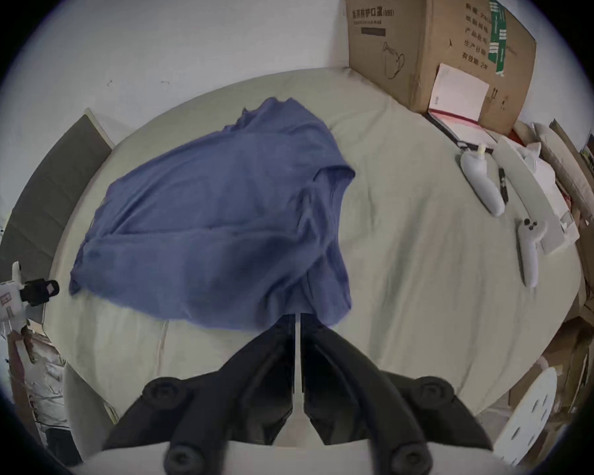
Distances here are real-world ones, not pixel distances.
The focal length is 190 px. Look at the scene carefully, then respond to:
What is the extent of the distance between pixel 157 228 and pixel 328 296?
280mm

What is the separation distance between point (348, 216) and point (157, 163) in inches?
18.50

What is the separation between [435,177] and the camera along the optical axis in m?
0.241

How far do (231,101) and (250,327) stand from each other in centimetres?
67.4

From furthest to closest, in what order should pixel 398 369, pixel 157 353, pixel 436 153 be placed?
pixel 436 153
pixel 157 353
pixel 398 369

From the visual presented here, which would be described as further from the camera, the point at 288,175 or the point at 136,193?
the point at 136,193

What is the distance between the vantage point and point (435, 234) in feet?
0.642

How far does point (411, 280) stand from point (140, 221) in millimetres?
429

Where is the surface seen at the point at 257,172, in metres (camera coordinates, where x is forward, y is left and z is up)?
(0.274, 0.061, 0.101)

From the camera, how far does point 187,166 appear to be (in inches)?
12.72

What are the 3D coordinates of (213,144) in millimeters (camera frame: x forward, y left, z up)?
(347, 179, 200)

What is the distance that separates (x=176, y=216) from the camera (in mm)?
258

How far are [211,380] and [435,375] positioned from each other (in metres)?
0.206

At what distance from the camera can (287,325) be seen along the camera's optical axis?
93 mm

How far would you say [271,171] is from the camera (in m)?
0.271

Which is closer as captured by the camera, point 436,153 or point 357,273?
point 357,273

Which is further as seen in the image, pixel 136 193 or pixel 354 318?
pixel 136 193

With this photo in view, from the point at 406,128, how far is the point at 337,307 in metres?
0.387

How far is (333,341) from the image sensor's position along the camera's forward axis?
75mm

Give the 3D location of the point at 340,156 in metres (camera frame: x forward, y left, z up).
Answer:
(0.271, -0.068, 0.127)

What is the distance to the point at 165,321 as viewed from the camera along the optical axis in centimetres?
18.2

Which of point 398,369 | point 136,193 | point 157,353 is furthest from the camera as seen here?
point 136,193

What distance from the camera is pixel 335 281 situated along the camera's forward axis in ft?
0.581
